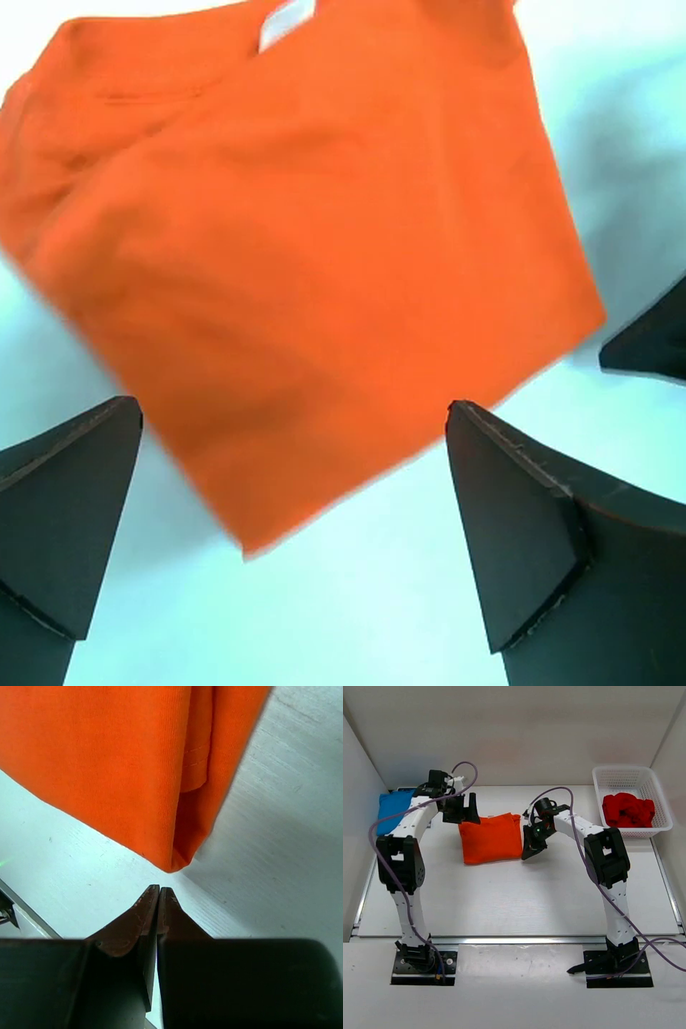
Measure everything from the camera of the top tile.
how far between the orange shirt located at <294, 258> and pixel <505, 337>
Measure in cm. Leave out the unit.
12.5
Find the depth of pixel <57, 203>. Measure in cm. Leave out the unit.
21.1
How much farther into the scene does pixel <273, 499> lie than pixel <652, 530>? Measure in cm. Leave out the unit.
21.6
